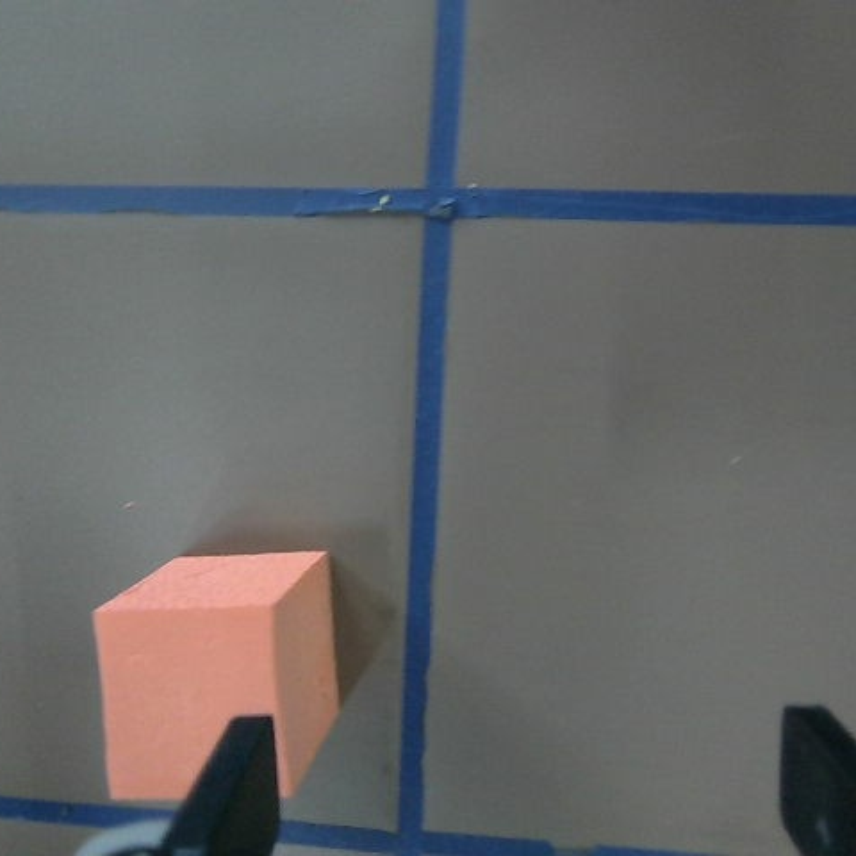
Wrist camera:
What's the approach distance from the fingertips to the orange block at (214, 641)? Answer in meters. 0.083 meters
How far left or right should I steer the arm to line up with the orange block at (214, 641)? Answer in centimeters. 8.6 centimeters left
